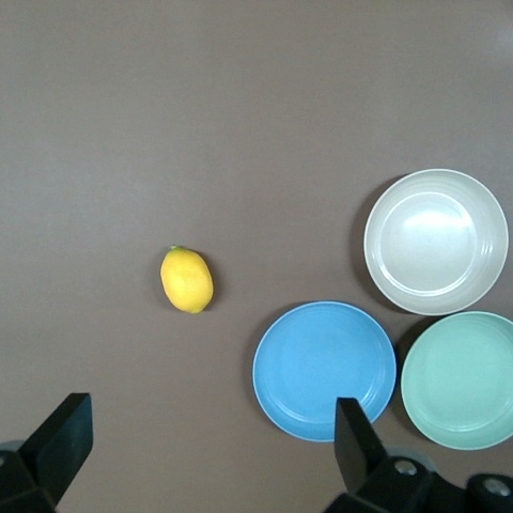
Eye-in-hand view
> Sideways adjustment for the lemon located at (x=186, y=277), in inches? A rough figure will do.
Roughly 2 in to the left.
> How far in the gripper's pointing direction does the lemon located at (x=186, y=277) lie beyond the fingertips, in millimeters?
The lemon located at (x=186, y=277) is 358 mm ahead.
